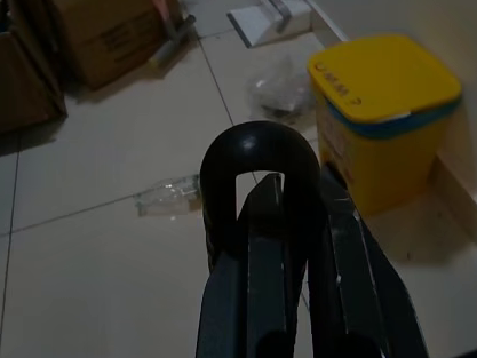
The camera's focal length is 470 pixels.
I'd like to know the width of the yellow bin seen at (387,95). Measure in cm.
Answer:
23.7 centimeters
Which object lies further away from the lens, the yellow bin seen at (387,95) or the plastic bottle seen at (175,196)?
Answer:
The plastic bottle
